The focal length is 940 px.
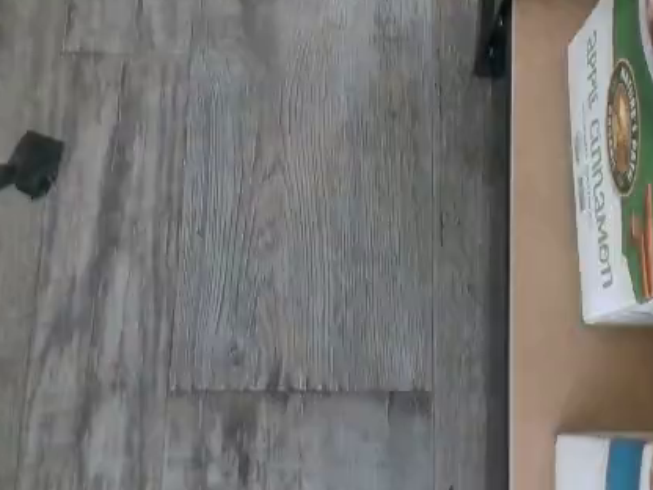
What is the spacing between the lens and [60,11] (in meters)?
0.516

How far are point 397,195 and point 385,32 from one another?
0.302 ft

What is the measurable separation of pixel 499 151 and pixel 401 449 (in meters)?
0.163

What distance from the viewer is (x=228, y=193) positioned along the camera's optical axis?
49.6cm

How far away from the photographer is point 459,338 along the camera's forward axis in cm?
48.0

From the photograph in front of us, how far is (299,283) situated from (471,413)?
0.109 m

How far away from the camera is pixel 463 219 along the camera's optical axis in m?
0.491

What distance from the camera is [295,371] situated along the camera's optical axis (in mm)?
478

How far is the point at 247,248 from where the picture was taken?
0.489 metres

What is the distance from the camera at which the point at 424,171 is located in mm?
496

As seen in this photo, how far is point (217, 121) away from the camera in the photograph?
50.4 centimetres

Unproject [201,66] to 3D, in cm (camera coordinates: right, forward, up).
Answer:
(-6.6, 51.0, 9.5)

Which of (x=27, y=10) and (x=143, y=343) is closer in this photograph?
(x=143, y=343)

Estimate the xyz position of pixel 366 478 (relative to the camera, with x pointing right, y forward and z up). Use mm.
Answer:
(20, 469, -114)

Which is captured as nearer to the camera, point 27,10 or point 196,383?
point 196,383

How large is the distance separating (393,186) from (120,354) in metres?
0.162
